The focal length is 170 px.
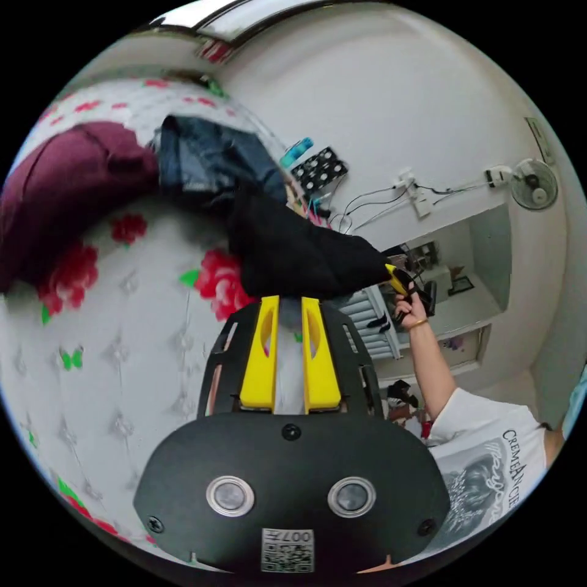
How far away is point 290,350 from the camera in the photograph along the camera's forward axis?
43.5 centimetres

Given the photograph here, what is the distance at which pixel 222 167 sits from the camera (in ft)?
0.899

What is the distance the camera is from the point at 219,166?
0.268 meters
